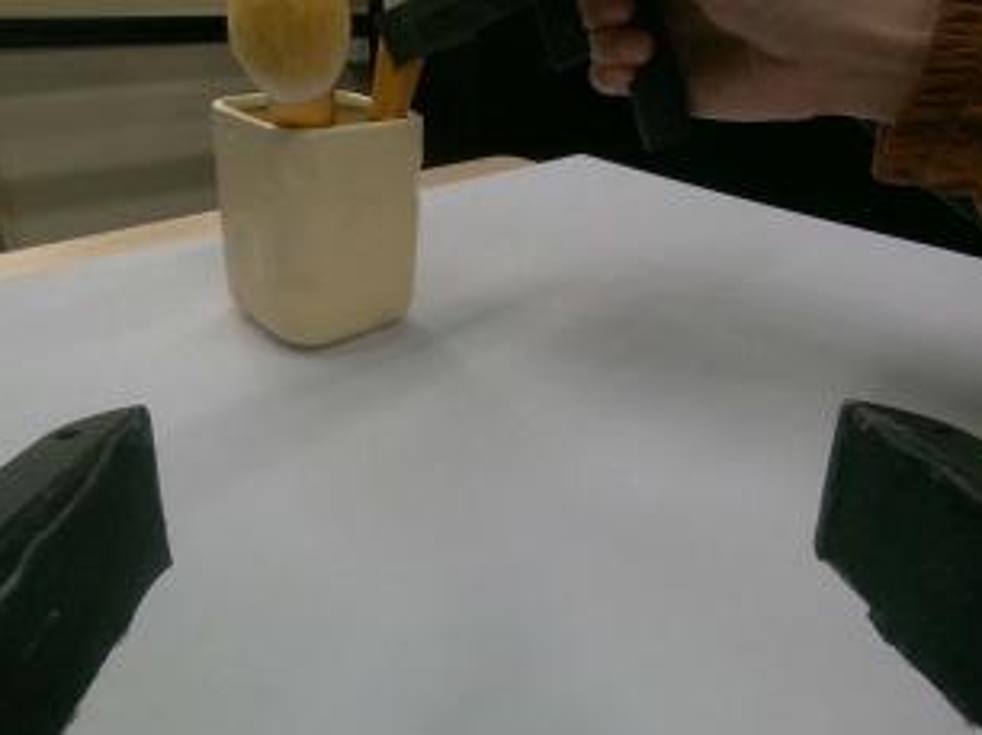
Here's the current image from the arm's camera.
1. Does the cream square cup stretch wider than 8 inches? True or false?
false
